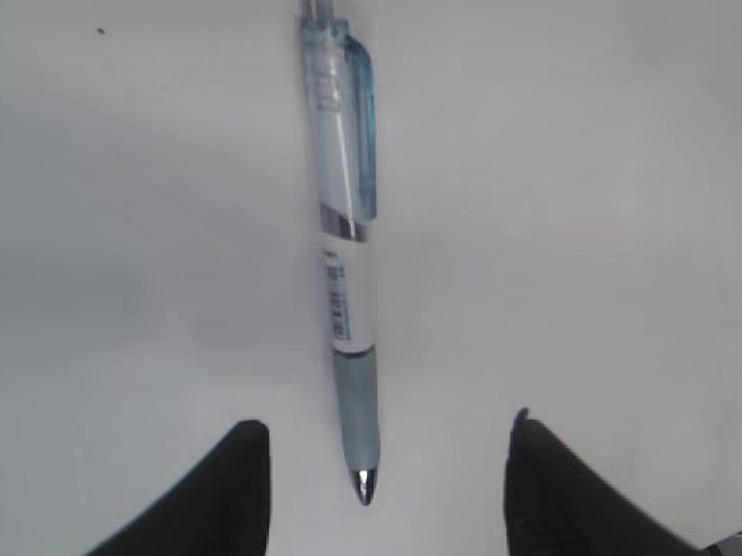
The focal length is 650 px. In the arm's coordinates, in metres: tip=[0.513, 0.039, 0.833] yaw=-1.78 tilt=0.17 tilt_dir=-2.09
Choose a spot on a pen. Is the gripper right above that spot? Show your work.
Pen: pixel (334, 60)
Where the gripper would land: (352, 327)
Offset right in the image ≈ -0.003 m
Offset up in the image ≈ 0.067 m
Image right, in the arm's axes = (cos(yaw), sin(yaw)) = (cos(-1.78), sin(-1.78)) = (-0.208, -0.978)
Image up, in the arm's axes = (-sin(yaw), cos(yaw)) = (0.978, -0.208)
Move = offset right * image right + offset up * image up = -0.003 * (-0.208, -0.978) + 0.067 * (0.978, -0.208) = (0.066, -0.011) m
New position = tip + move = (0.513, 0.039) + (0.066, -0.011) = (0.579, 0.028) m
Length of the move = sqrt(0.066^2 + (-0.011)^2) = 0.067 m
Lined up (within 0.02 m)? 0.067 >= 0.02, so no
